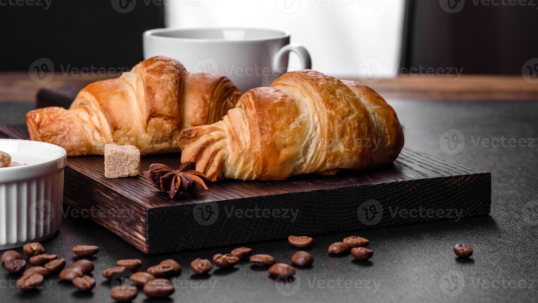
Farther one, the roasted coffee bean seen at (165, 269) or the white ceramic cup seen at (228, 52)? Answer in JSON. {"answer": "white ceramic cup"}
Before I do anything, I need to know how wide the brown sugar cube seen at (121, 161) is. In mm, please. Answer in JSON. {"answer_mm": 17}
Say how far the white ceramic cup seen at (228, 52) is from the brown sugar cube seen at (121, 161). In mm, please. Answer in JSON. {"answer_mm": 121}
Measure the white ceramic cup seen at (228, 52) for me, longest side. In mm, please. Answer in JSON. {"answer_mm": 102}
